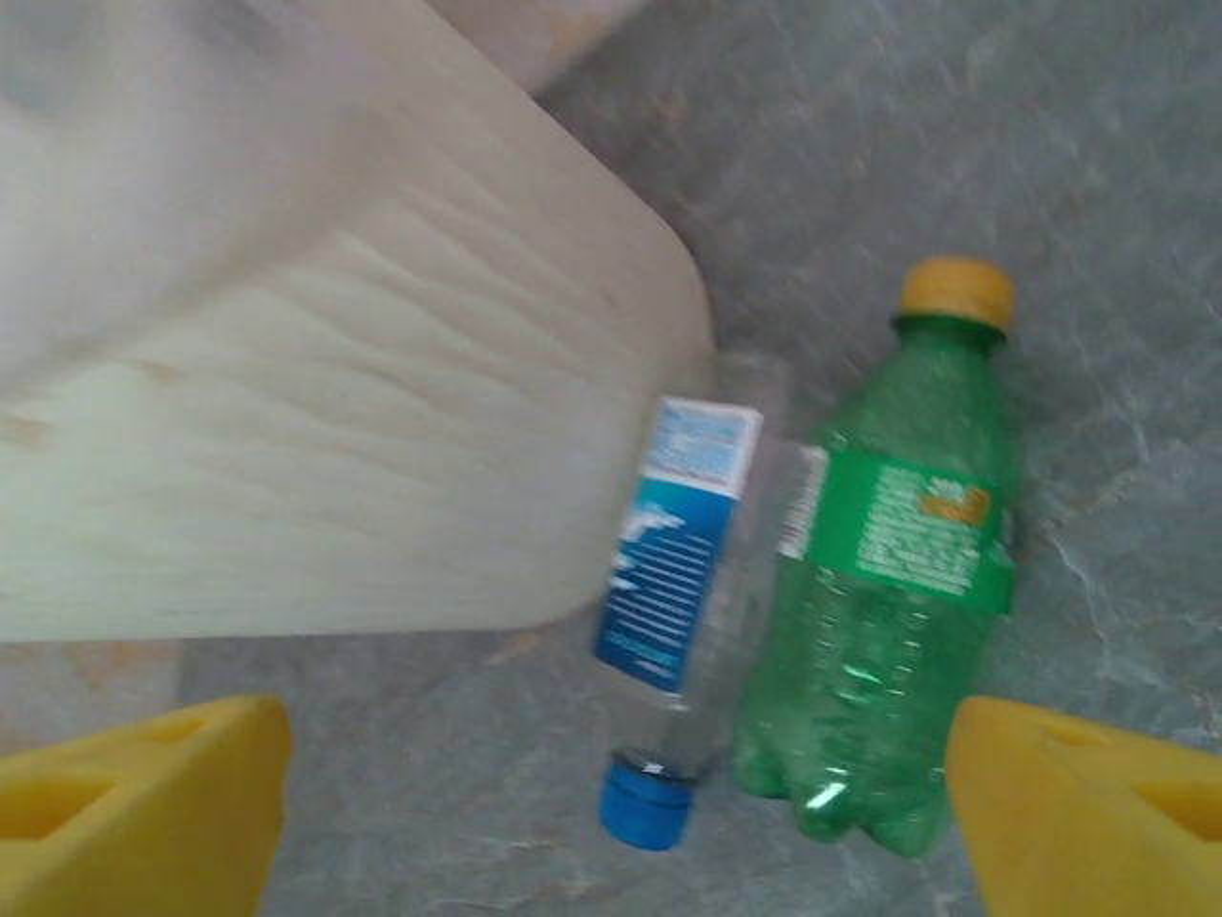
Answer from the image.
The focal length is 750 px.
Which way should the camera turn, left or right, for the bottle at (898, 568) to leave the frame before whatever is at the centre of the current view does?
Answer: left
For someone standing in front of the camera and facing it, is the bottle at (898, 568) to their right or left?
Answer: left
